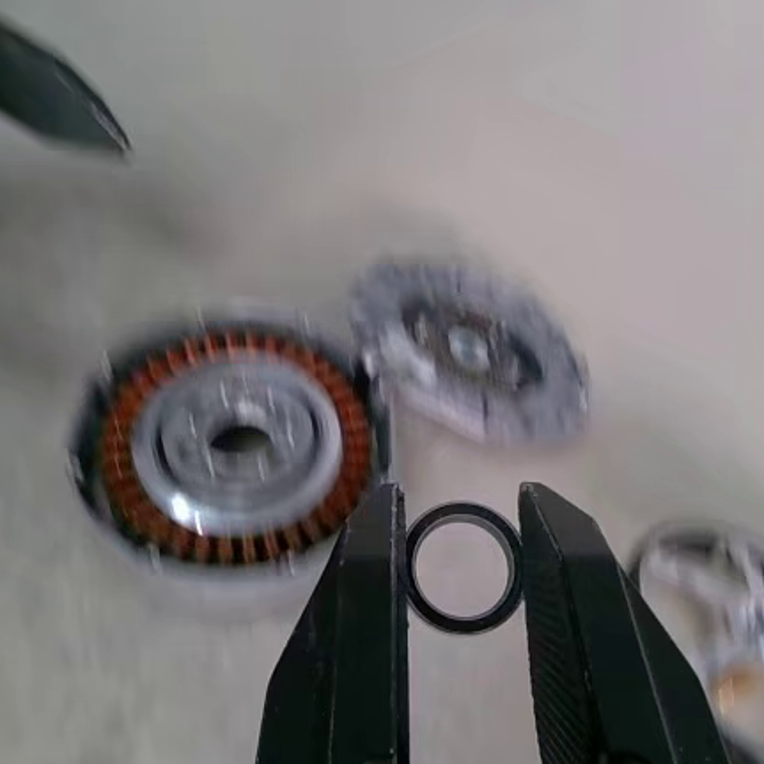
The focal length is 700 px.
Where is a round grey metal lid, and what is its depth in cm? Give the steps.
Pixel: (467, 344)
Endpoints: (354, 288), (586, 411)
Size in the image = sqrt((586 - 354)**2 + (411 - 288)**2) = 263 px
True size ~ 8.7 cm
Depth = focal length * true size / size in the image = 700 * 8.7 / 263 = 23.2 cm
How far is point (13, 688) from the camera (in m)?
0.160
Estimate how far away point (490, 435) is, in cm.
22.0
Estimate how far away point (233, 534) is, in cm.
17.6
